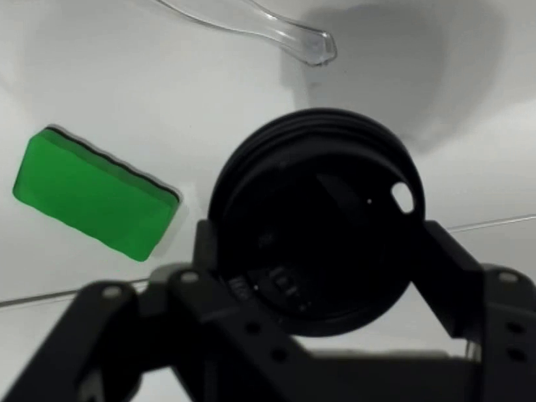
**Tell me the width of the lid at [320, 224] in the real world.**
7.7 cm

